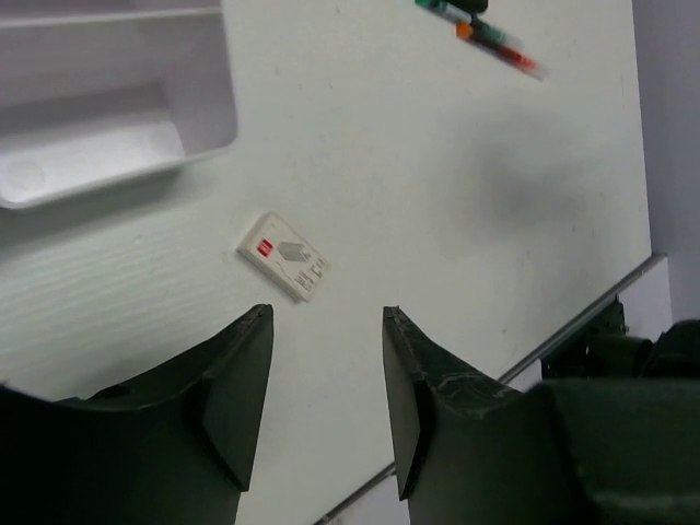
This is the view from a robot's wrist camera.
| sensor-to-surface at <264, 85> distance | 10 inches |
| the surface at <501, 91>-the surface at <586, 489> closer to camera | the surface at <586, 489> |
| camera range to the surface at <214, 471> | 3 inches |
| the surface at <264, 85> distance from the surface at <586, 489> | 11 inches |
